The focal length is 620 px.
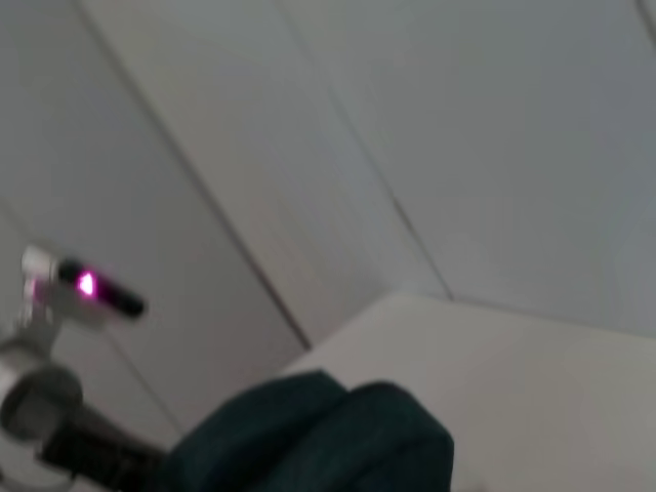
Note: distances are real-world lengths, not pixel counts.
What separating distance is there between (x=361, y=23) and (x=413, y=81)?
2.70 inches

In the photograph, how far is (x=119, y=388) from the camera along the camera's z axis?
4.867 ft

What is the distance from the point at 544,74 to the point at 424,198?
230 mm

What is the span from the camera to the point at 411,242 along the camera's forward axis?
72.3 cm

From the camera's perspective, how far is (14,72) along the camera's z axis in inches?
50.67

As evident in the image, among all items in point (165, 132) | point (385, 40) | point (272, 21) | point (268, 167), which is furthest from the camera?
point (165, 132)

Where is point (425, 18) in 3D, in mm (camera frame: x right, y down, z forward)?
(70, -175, 478)

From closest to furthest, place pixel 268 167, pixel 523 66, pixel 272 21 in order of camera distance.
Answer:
1. pixel 523 66
2. pixel 272 21
3. pixel 268 167

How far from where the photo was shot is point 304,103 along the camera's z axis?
716mm

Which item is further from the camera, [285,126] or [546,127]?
[285,126]

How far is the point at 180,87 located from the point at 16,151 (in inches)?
19.72

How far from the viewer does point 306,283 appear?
3.789 ft

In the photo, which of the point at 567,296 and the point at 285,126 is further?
the point at 285,126

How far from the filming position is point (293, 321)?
157.2 cm

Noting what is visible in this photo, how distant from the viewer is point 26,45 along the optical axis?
1.285 m

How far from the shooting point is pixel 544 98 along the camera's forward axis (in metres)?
0.437

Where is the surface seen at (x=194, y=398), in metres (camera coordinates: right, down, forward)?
(-0.348, 0.372, 1.543)

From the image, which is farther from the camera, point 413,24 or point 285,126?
point 285,126

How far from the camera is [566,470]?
17.76 inches

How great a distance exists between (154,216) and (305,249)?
1.735 feet

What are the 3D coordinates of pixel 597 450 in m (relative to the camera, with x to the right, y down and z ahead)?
(0.190, 0.146, 0.453)

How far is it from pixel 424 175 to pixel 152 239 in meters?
0.962

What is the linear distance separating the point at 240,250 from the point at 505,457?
1.074 metres
